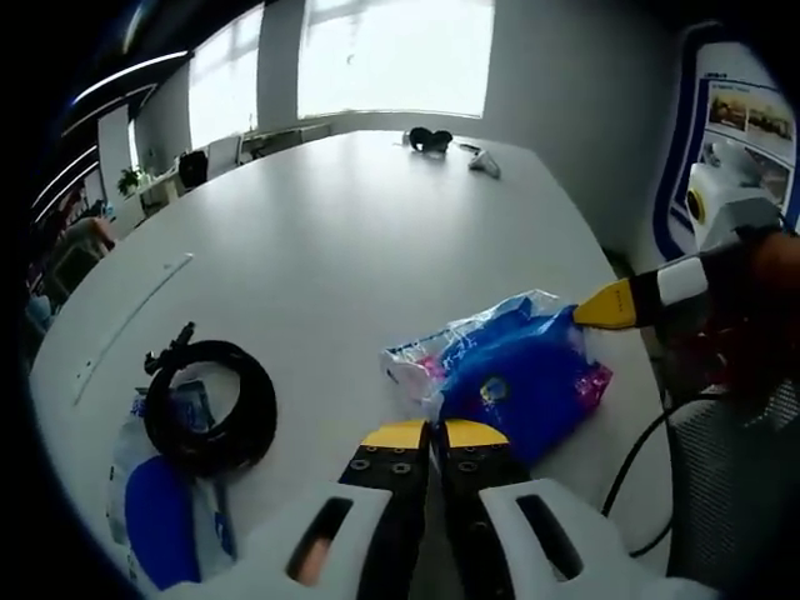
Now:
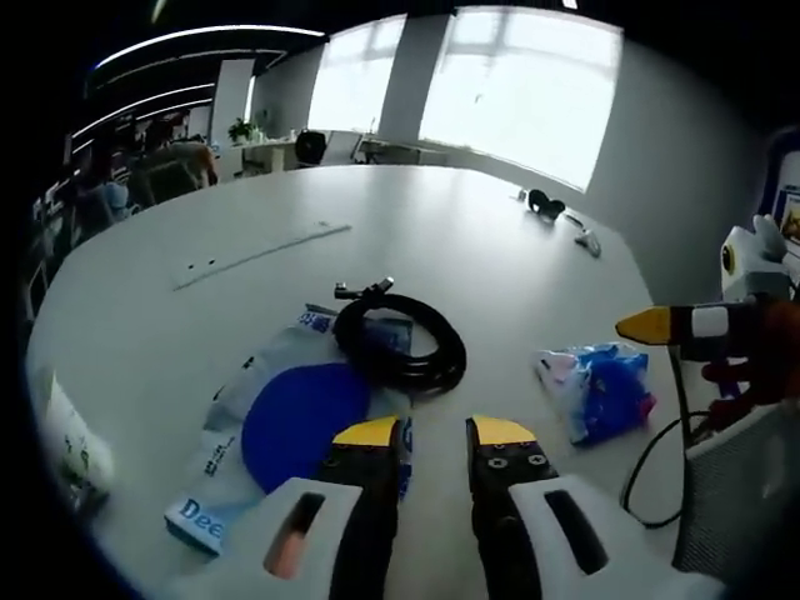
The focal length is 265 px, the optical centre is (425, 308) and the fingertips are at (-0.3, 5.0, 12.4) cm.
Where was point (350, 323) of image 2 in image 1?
[156, 403]
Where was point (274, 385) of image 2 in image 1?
[129, 494]
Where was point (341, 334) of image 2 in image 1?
[149, 421]
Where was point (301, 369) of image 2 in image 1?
[139, 469]
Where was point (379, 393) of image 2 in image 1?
[194, 484]
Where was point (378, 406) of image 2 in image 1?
[198, 502]
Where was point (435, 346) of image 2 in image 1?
[233, 404]
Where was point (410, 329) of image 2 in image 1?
[203, 391]
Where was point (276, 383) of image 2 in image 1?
[130, 490]
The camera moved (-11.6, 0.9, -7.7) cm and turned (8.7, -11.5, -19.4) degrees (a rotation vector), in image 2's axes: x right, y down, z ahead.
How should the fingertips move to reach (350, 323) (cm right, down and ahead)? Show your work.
Same point in image 1: (156, 403)
Lens distortion: too large to triangulate
Depth ≈ 20.4 cm
Right of the camera = (x - centre x) × depth / focal length = (350 - 425) × 20.4 / 265 = -5.8 cm
Down from the camera = (y - centre y) × depth / focal length = (323 - 308) × 20.4 / 265 = 1.2 cm
Offset = (right, down, depth) - fingertips = (-5.8, 1.2, 20.4) - (-0.3, 5.0, 12.4) = (-5.5, -3.8, 8.0) cm
Would closing now pinch that exact spot? no
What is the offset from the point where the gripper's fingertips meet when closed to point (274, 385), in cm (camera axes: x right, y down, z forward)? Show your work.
Same point in image 1: (129, 494)
Lens distortion: too large to triangulate
Depth ≈ 15.2 cm
Right of the camera ≈ -10.2 cm
Down from the camera ≈ 5.2 cm
Offset = (right, down, depth) - fingertips = (-10.2, 5.2, 15.2) - (-0.3, 5.0, 12.4) = (-9.9, 0.2, 2.8) cm
Would closing now pinch that exact spot? no
